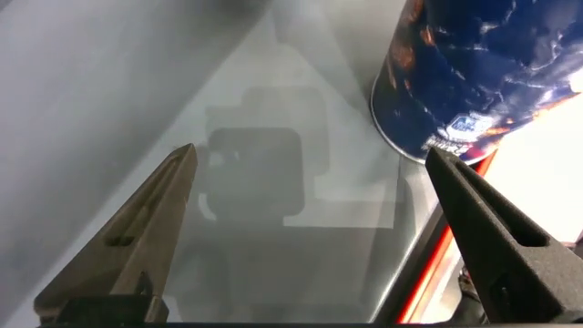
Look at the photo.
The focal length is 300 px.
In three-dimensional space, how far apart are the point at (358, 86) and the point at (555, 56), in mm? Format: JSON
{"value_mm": 104}

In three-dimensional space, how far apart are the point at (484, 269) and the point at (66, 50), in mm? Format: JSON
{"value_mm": 259}

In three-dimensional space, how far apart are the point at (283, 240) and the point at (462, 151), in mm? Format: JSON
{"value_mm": 91}

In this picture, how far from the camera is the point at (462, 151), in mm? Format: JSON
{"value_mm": 127}

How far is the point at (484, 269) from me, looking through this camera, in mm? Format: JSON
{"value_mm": 88}

